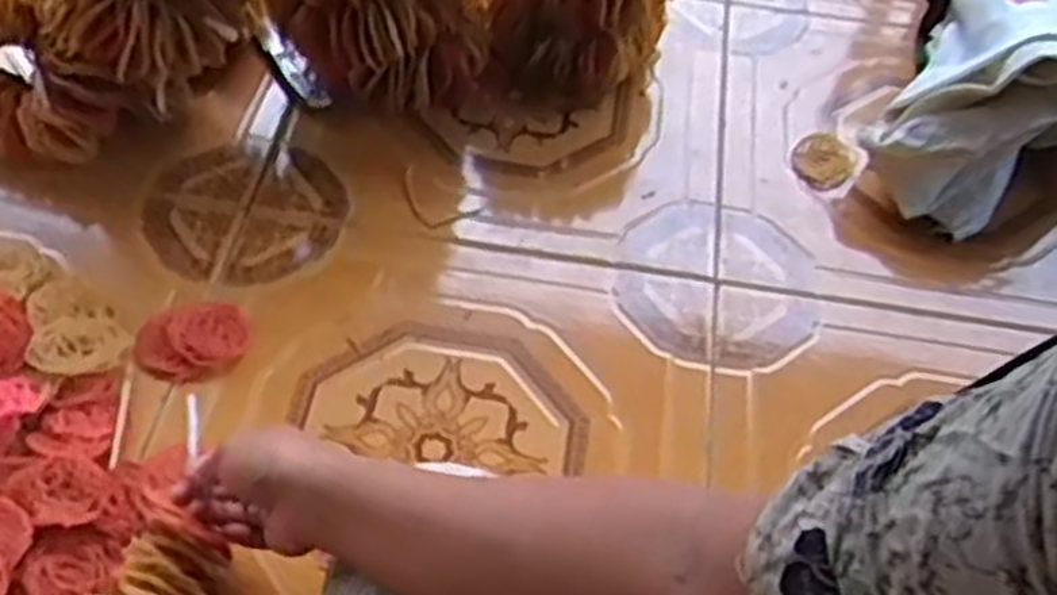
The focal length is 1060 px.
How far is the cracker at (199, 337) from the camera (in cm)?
80.2
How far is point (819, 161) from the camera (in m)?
0.977
